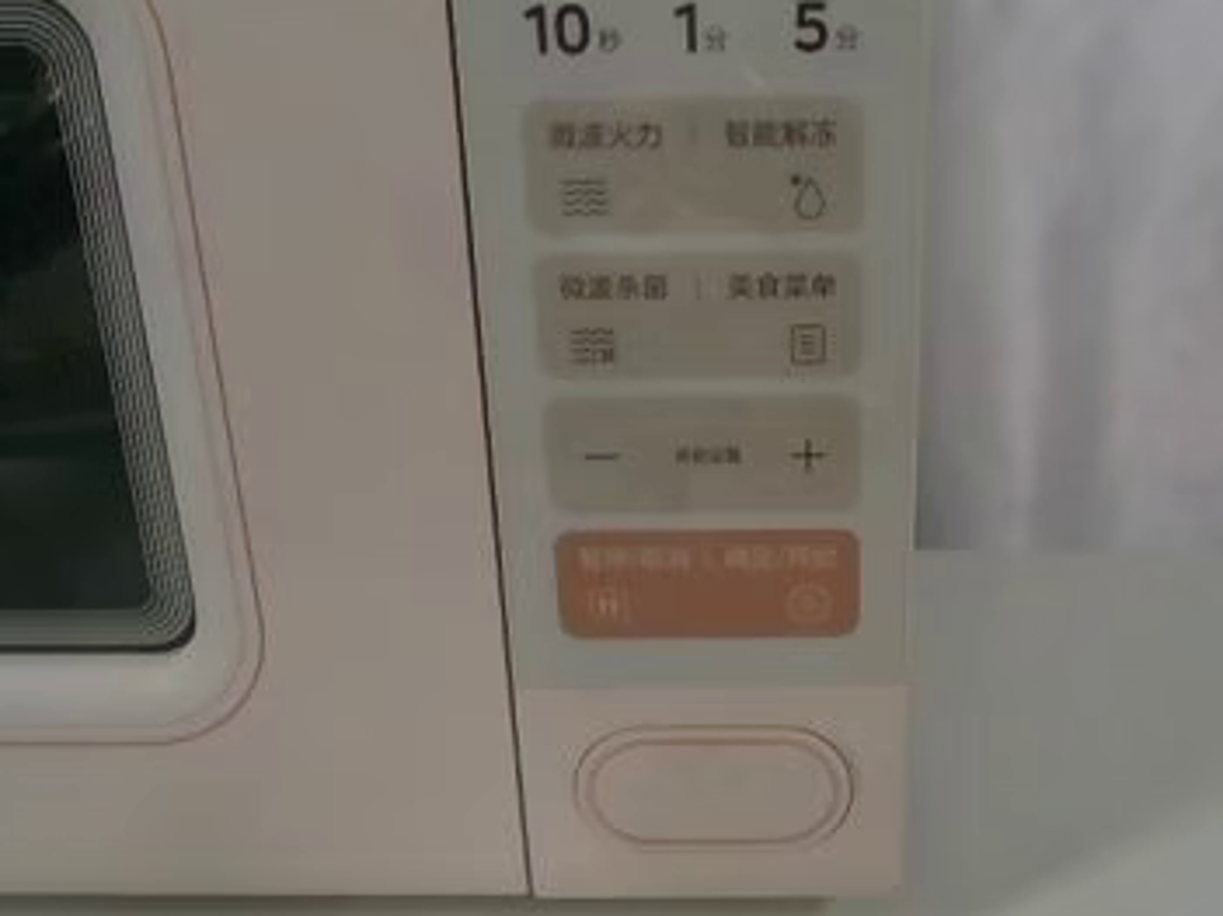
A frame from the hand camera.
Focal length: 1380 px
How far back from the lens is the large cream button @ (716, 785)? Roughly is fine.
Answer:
Close to 29cm.
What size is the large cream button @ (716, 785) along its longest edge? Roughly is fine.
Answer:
I'd guess 6cm.
